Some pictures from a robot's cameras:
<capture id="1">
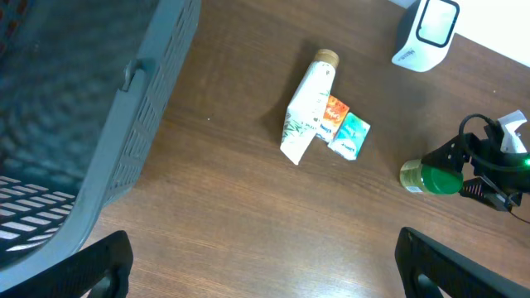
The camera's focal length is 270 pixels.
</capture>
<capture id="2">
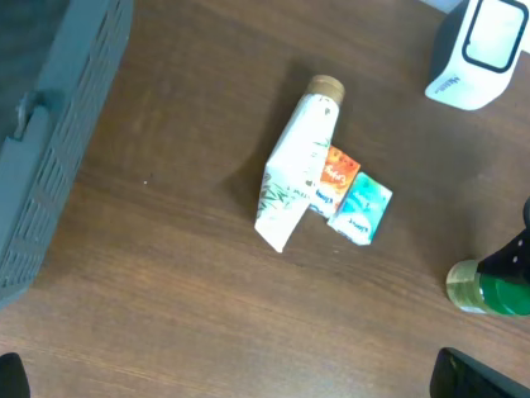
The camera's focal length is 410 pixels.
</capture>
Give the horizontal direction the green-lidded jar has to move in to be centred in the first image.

Left

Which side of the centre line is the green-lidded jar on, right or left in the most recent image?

Right

